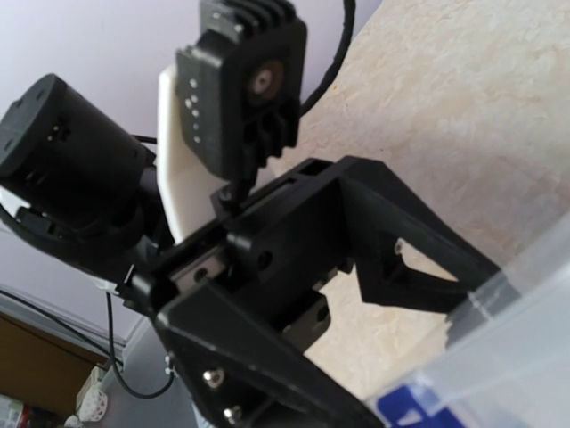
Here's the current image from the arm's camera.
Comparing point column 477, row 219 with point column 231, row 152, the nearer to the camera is point column 231, row 152.
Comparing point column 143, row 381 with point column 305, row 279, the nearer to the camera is point column 305, row 279.
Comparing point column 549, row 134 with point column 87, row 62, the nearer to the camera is point column 549, row 134.
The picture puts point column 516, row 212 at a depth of 32.9cm.
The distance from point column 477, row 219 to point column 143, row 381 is 56.2cm.
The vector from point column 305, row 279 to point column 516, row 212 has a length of 22.5cm.
